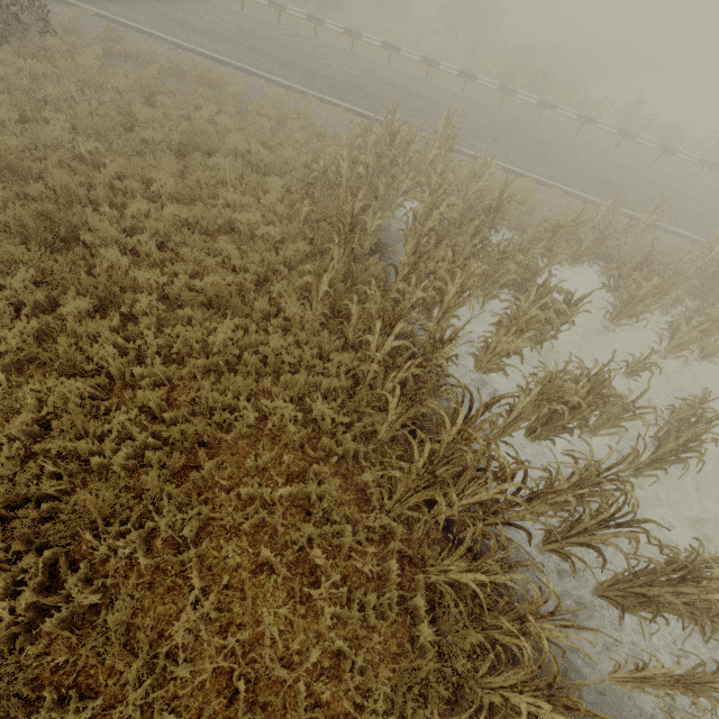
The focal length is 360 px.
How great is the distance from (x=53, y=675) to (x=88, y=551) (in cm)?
104

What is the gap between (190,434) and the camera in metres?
4.69

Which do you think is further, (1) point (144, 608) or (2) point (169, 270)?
(2) point (169, 270)

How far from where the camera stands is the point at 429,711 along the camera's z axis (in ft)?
11.4

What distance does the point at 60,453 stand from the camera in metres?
4.46

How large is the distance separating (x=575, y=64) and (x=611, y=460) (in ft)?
105

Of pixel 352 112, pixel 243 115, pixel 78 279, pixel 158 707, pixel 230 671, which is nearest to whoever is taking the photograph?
pixel 158 707

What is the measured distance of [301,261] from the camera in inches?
292

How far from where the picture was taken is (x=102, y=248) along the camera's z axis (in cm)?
584

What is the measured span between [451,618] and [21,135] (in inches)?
470

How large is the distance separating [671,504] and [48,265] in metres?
11.3

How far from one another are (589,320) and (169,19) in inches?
762

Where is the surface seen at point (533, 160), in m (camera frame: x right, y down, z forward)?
(6.59, -7.57, 13.65)

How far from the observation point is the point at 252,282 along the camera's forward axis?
6.95 meters

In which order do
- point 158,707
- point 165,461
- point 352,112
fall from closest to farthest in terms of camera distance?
point 158,707
point 165,461
point 352,112

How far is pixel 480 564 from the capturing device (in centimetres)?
345

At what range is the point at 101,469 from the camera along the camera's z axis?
173 inches

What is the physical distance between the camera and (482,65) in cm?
2030

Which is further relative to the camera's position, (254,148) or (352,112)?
(352,112)

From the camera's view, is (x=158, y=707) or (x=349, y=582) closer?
(x=158, y=707)

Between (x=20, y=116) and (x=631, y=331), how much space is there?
16154 mm

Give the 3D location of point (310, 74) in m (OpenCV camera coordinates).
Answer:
(-1.92, -11.18, 14.11)
